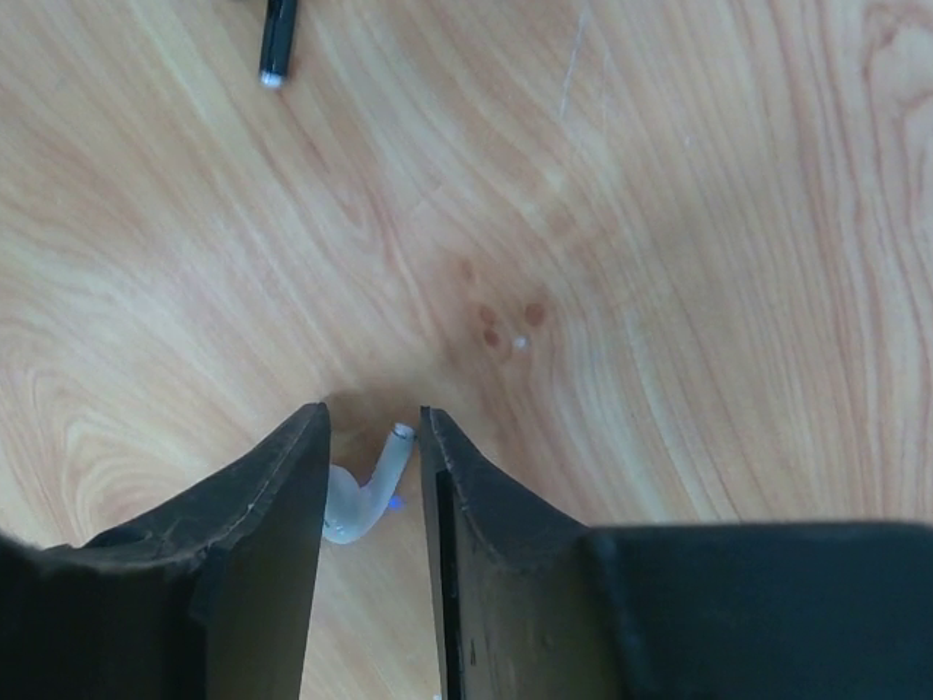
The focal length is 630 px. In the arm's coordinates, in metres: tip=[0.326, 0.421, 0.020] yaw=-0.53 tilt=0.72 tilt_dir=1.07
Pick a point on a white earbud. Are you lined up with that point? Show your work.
White earbud: at (357, 503)
Where the gripper would land if lowered vertically: (376, 418)
Error right in the image ≈ -0.005 m
Error up in the image ≈ -0.021 m
Image right, in the arm's axes = (cos(yaw), sin(yaw)) = (cos(-0.53), sin(-0.53)) = (0.863, -0.506)
Image up, in the arm's axes = (-sin(yaw), cos(yaw)) = (0.506, 0.863)
Move = error right × image right + error up × image up = -0.005 × (0.863, -0.506) + (-0.021) × (0.506, 0.863) = (-0.015, -0.016) m
New position = tip + move = (0.326, 0.421) + (-0.015, -0.016) = (0.311, 0.405) m
Distance to move = √((-0.015)² + (-0.016)²) = 0.022 m
Lined up (within 0.02 m)? 0.022 ≥ 0.02, so no
